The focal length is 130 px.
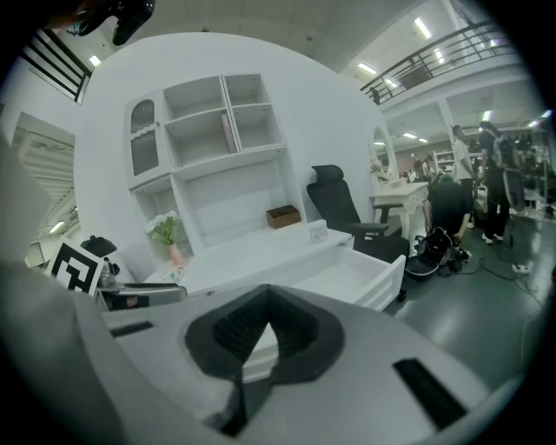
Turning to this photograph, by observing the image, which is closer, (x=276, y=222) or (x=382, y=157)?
(x=276, y=222)

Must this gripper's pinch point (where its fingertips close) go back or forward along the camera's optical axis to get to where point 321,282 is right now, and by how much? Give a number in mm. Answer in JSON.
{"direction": "forward", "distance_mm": 340}

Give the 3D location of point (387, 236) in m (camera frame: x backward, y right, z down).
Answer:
(-0.901, 0.980, 0.120)

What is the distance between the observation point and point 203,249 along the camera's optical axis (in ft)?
2.638

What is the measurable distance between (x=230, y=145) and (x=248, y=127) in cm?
35.8

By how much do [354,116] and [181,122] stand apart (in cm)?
171.3

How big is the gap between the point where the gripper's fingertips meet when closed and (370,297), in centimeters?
29.7

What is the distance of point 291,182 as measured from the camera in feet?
2.740

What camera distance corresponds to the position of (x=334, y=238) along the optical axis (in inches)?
19.47

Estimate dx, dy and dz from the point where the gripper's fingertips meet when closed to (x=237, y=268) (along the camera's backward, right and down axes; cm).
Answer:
(-35.7, -12.3, 11.5)

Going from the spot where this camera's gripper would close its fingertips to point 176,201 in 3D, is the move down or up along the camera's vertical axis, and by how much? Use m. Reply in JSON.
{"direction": "up", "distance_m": 0.169}

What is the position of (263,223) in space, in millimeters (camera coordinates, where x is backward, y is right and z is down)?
(-986, -68, 8)

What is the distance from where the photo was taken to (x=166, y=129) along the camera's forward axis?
53.7cm

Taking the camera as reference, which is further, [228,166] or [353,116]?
[353,116]

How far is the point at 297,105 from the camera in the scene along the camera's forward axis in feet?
3.026

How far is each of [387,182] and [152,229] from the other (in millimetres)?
2089

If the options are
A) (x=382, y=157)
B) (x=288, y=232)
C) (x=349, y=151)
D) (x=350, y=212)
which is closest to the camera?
(x=288, y=232)

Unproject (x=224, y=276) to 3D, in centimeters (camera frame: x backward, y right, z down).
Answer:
(-41.8, -16.5, 18.6)

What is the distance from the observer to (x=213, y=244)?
895mm

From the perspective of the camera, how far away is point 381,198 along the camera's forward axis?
115.6 cm

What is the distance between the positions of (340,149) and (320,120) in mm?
340

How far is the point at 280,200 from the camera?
100.8 cm

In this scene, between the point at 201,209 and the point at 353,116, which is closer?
the point at 201,209

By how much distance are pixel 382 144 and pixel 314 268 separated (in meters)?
1.943

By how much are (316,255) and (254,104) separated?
0.916 m

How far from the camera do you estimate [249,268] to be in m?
0.437

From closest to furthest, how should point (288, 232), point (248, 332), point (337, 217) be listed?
point (248, 332) < point (288, 232) < point (337, 217)
